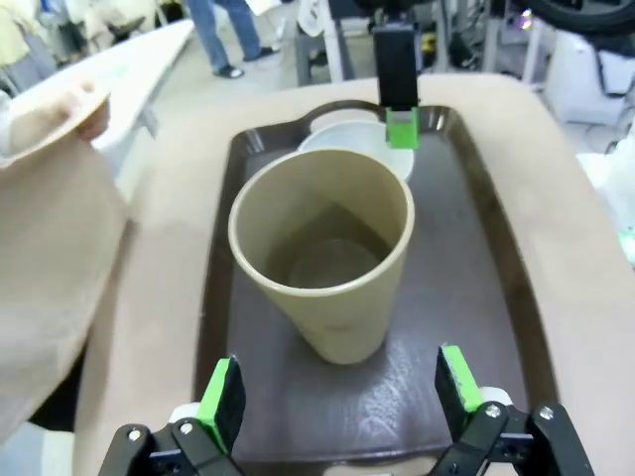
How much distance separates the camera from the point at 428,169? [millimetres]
389 mm

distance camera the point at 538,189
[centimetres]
36 cm

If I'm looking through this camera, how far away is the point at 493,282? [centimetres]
30 cm

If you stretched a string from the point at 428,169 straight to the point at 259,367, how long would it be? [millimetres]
274 mm

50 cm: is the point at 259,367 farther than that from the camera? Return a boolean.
False

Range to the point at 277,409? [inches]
11 in

